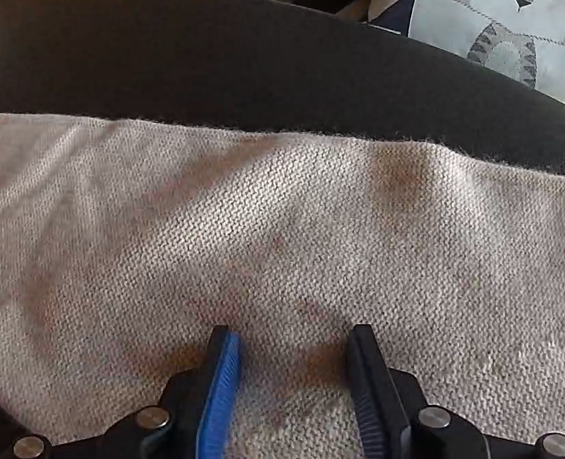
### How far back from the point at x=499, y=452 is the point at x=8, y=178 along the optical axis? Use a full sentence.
Depth-wise, the point at x=8, y=178 exceeds the point at x=499, y=452 by 10.6 cm.

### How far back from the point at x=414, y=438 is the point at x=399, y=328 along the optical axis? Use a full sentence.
Depth-wise, the point at x=399, y=328 exceeds the point at x=414, y=438 by 4.8 cm.

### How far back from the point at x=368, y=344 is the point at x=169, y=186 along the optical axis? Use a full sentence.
Depth-wise, the point at x=169, y=186 exceeds the point at x=368, y=344 by 5.8 cm.

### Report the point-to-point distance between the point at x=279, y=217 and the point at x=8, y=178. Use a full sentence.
From the point at x=279, y=217 to the point at x=8, y=178 it is 13.9 cm.

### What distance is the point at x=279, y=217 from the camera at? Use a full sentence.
In this image, the depth of the point at x=279, y=217 is roughly 14.9 cm.

